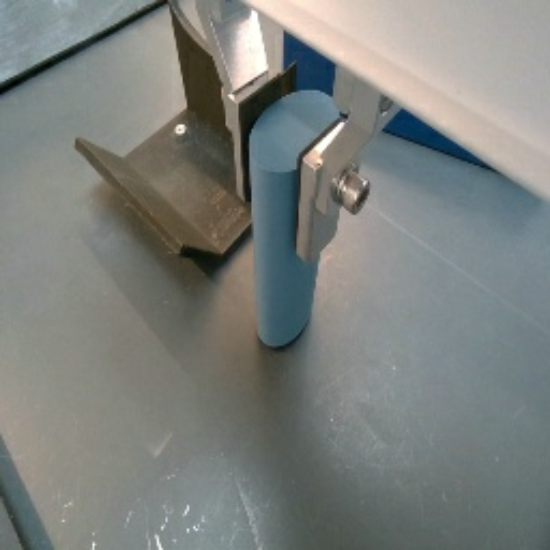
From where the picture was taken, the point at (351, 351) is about 199 millimetres away.
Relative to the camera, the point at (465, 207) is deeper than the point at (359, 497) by 84 millimetres.
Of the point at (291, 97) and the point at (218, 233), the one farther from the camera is the point at (218, 233).
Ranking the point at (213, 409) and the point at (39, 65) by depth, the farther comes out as the point at (39, 65).
